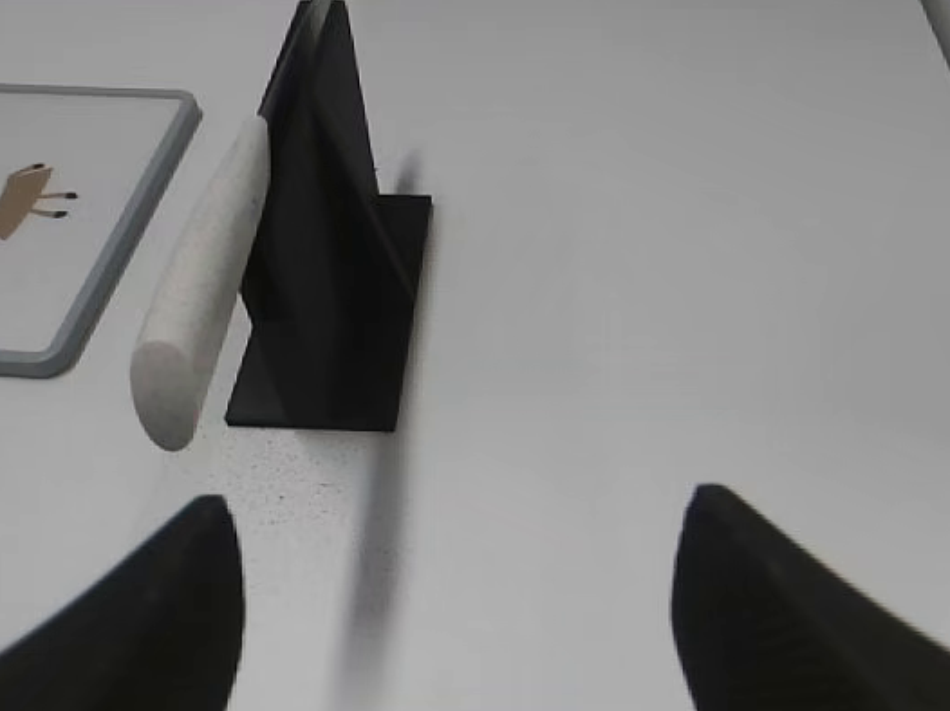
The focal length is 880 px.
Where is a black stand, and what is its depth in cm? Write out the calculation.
Pixel: (336, 255)
Edge pixels: (314, 427), (357, 76)
Span in the image = √((357 − 314)² + (427 − 76)²) = 354 px
Actual span ≈ 16.9 cm
Depth = focal length × actual span ÷ span in the image = 880 × 16.9 ÷ 354 = 42.0 cm
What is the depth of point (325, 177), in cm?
37.1
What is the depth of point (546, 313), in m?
0.44
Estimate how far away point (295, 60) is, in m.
0.36
